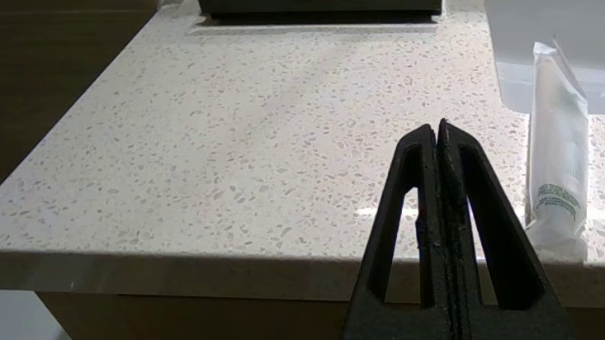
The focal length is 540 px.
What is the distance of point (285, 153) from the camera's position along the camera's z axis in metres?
0.349

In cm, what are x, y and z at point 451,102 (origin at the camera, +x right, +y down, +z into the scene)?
(10.5, -4.8, 36.6)

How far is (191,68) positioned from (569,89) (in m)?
0.289

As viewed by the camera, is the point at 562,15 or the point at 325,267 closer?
the point at 325,267

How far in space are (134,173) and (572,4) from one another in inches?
19.61

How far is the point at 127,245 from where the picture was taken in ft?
1.014

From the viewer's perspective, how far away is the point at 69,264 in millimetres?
321

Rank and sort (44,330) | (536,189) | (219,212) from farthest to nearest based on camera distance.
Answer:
1. (44,330)
2. (219,212)
3. (536,189)

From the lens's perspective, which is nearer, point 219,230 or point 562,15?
point 219,230

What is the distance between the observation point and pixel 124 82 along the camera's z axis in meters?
0.444

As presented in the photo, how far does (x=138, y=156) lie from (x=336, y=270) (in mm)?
161

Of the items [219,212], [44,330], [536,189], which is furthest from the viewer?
[44,330]

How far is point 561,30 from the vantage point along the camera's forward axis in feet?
1.921

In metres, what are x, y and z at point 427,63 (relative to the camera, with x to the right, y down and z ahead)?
(0.098, -0.084, 0.410)

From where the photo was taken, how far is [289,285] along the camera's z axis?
0.298 meters

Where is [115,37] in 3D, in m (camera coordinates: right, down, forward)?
(-0.187, -0.136, 0.585)

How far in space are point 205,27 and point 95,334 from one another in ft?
0.884

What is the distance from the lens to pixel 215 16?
503mm

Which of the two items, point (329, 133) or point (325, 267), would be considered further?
point (329, 133)

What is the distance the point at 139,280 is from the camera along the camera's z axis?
1.044 ft

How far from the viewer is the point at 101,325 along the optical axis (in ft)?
1.287

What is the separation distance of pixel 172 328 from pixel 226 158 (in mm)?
121

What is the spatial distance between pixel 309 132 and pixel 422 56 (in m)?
0.125
